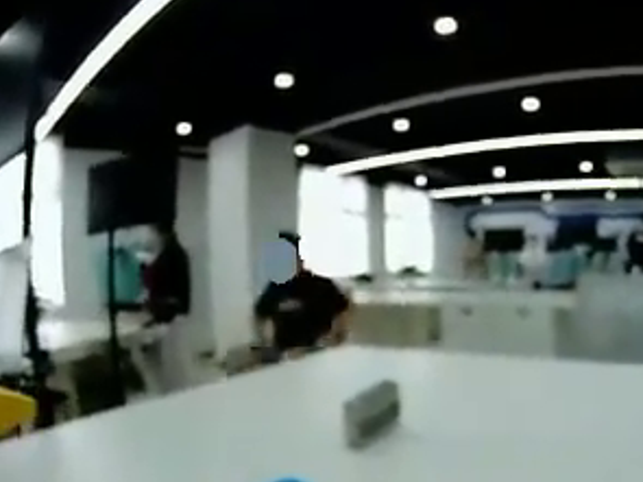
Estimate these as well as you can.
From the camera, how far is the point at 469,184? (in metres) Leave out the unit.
5.363
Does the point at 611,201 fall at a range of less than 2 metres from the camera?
nope
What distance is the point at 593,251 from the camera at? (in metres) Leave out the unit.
4.493
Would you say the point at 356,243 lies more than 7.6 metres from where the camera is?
nope
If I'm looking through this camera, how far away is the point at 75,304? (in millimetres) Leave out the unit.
3939
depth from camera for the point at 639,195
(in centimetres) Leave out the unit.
423.1
